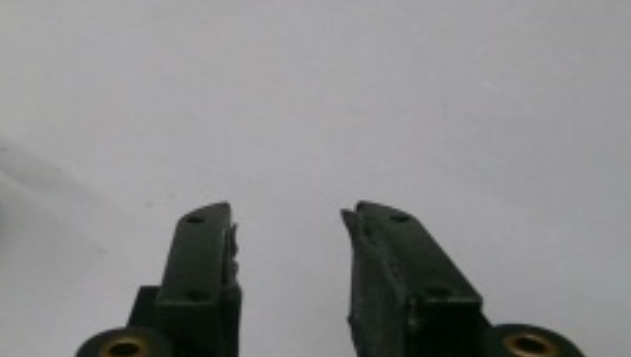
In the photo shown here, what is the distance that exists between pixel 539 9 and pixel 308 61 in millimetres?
107

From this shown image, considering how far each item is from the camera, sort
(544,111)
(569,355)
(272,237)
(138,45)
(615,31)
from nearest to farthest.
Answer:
(569,355)
(272,237)
(544,111)
(615,31)
(138,45)

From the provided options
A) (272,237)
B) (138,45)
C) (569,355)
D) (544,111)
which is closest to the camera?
(569,355)

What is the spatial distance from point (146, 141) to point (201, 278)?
0.195 metres

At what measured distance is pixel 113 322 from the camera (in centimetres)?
21.0

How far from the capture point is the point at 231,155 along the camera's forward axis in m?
0.253

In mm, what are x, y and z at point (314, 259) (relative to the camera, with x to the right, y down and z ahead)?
(-1, 30, 220)

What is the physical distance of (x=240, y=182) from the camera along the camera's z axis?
0.244 m

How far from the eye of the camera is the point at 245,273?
21.8cm

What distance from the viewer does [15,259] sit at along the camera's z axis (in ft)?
0.756

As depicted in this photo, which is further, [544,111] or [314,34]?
[314,34]

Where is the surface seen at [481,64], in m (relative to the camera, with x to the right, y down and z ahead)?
(0.071, -0.049, 0.273)

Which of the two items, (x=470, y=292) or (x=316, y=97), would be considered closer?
(x=470, y=292)

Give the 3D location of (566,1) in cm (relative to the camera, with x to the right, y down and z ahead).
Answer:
(11.3, -8.0, 29.2)

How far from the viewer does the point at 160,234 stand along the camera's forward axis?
23.2 cm

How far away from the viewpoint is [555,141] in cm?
24.4

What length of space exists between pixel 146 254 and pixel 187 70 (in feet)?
0.338

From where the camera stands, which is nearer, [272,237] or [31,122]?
[272,237]

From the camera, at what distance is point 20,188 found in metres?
0.253

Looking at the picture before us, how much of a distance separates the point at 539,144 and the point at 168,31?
0.186m

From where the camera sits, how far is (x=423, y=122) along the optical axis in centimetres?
25.5

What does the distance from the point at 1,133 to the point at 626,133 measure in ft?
0.895

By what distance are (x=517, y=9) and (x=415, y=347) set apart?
0.823 ft
